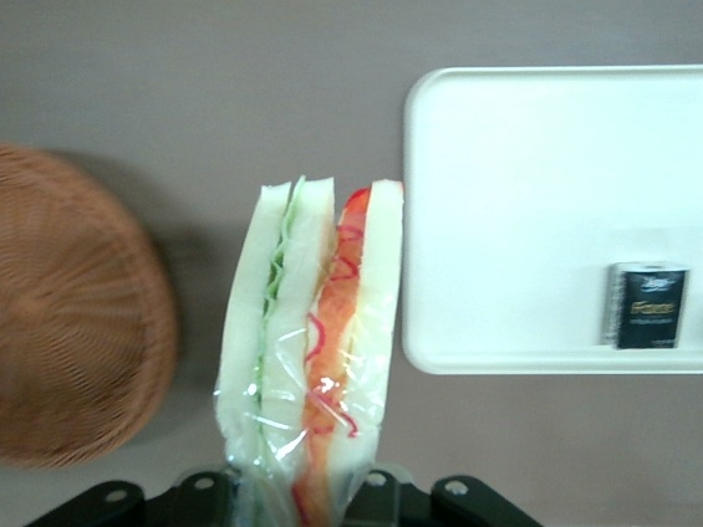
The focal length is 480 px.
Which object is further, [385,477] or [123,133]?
[123,133]

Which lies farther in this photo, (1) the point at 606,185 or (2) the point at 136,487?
(1) the point at 606,185

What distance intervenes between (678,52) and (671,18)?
27mm

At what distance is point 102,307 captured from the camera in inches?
17.49

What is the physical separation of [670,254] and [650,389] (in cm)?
13.4

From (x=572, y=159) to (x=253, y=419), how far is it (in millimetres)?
374

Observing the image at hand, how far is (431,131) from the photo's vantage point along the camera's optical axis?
40.8 cm

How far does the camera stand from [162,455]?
0.50m

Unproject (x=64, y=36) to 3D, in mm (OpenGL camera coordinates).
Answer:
(-237, 187, -410)

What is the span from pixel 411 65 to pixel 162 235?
264 millimetres

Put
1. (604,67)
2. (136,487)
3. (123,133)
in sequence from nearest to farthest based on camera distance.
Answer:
(136,487)
(604,67)
(123,133)

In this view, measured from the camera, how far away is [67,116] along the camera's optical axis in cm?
42.4

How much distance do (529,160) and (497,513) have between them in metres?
0.36

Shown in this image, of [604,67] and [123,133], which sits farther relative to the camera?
[123,133]

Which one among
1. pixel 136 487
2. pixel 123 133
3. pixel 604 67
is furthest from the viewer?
pixel 123 133

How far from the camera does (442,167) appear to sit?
16.31 inches

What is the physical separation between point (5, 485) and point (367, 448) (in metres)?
0.57

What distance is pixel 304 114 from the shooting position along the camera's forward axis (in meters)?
0.41

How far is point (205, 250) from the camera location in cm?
44.5

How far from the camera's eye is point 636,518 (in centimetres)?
48.7

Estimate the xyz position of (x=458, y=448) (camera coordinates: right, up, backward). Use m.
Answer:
(0.109, -0.188, -0.480)

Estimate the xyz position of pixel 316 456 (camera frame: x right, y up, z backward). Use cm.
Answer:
(-0.9, -5.0, -12.4)

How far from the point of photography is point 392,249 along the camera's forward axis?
15.0 cm
